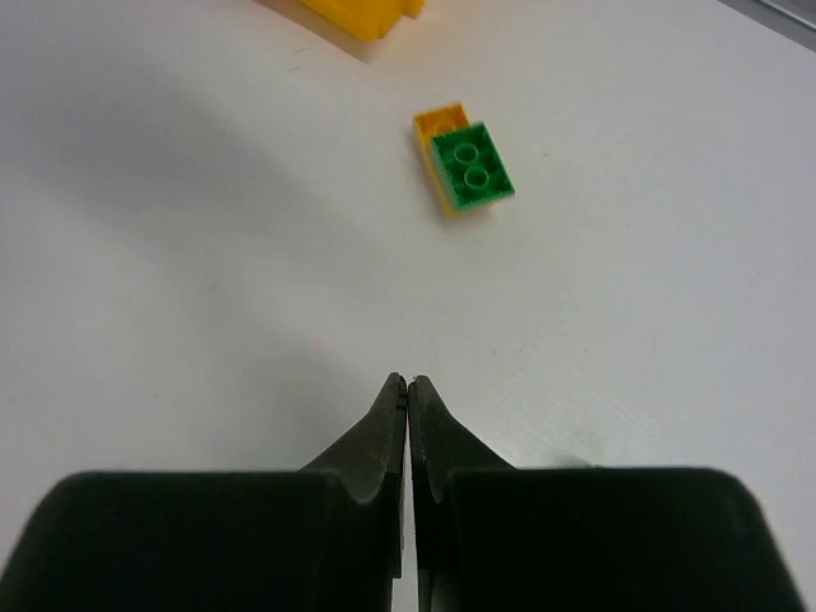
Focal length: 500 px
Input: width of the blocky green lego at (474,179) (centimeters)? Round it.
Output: About 4 centimetres.
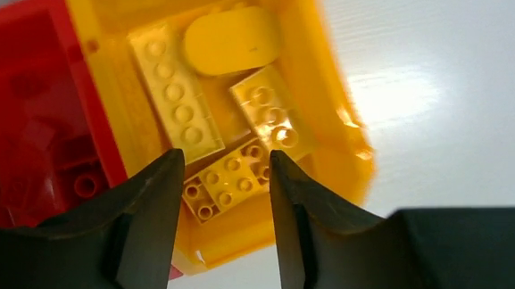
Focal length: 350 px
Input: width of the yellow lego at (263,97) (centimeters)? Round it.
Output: About 3 centimetres.
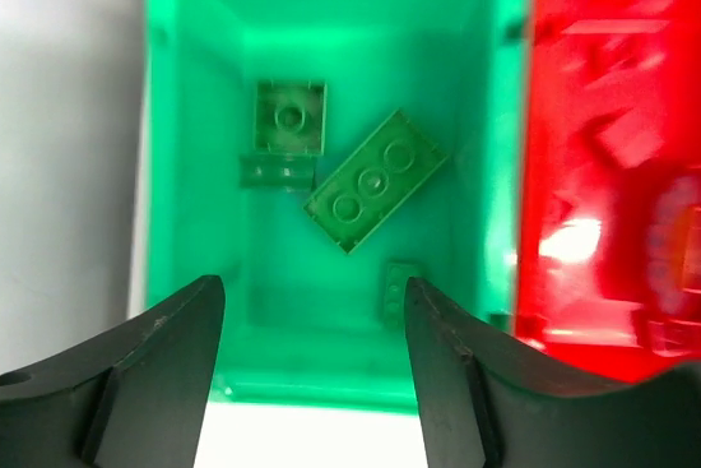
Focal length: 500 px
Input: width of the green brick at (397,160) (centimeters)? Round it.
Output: About 3 centimetres.
